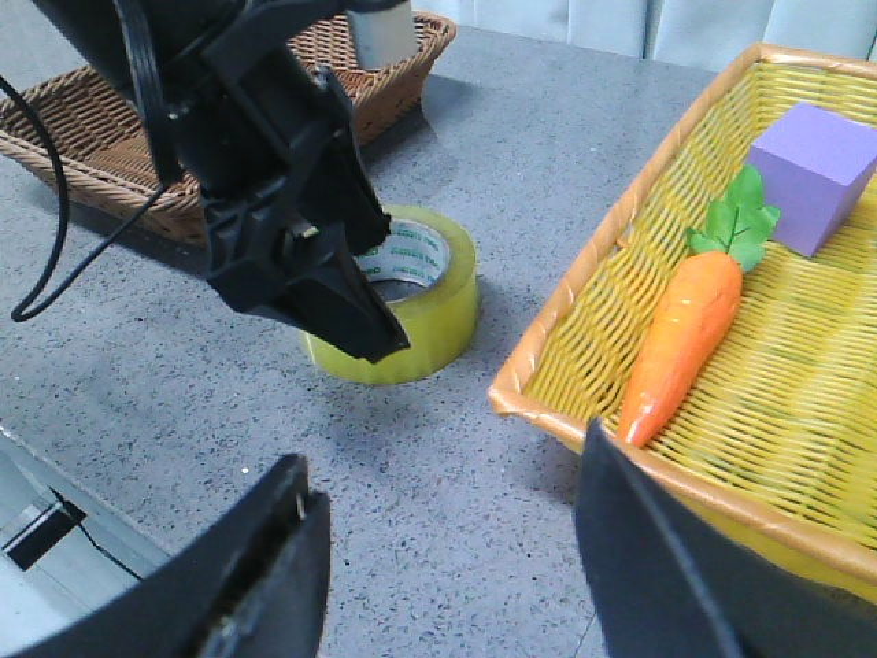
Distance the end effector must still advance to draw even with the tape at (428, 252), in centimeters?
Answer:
Roughly 30.7 cm.
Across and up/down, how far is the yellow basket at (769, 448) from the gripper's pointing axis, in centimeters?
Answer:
15.7 cm right and 10.6 cm down.
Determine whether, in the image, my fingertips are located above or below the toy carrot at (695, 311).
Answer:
Below.
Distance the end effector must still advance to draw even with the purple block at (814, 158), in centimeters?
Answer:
Roughly 30.8 cm.
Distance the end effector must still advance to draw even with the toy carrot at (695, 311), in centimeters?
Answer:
Roughly 23.4 cm.
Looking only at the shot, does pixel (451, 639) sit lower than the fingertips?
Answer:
Yes.
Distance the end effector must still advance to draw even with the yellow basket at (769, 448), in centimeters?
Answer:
Roughly 18.8 cm.
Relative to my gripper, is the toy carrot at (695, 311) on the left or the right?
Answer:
Right.
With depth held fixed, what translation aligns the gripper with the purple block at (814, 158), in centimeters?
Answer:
21.7 cm right and 1.6 cm up.
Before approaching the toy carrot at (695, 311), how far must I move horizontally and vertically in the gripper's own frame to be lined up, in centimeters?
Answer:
13.1 cm right and 5.2 cm down.
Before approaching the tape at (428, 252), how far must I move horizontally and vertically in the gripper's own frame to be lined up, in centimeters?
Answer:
0.9 cm left and 4.1 cm down.
